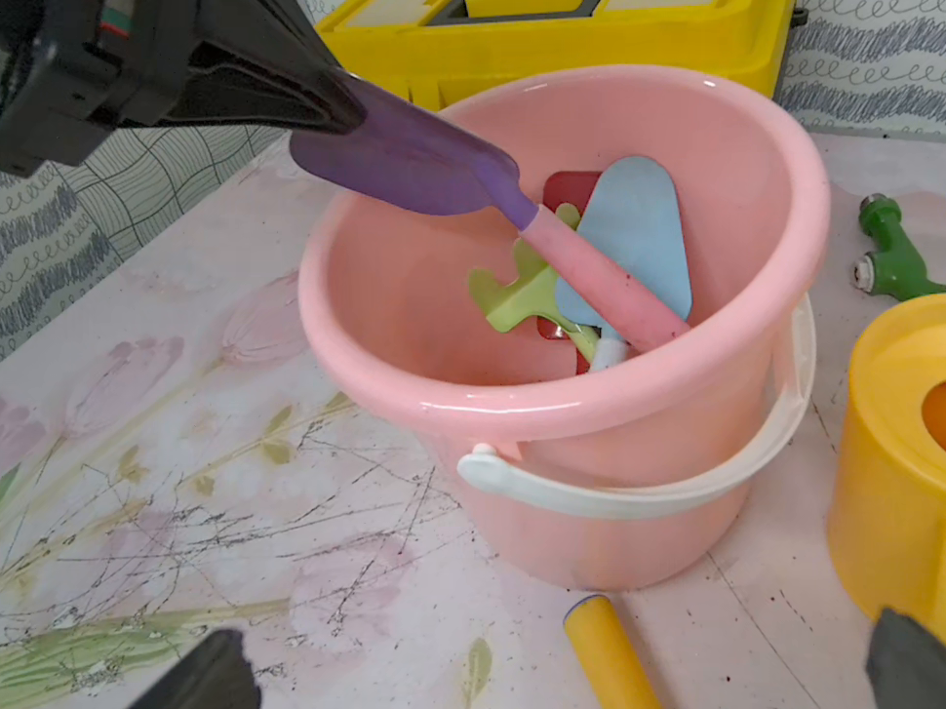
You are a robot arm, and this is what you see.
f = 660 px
Taking error as where the robot ended minus where it should be, in image x increasing rightward: if it should be at the yellow watering can at 904,515 but ended at the purple scoop at 407,165, is the error negative or positive? negative
From the camera's view, would pushing the purple scoop at 407,165 on its left side make it slide toward the yellow watering can at 904,515? yes
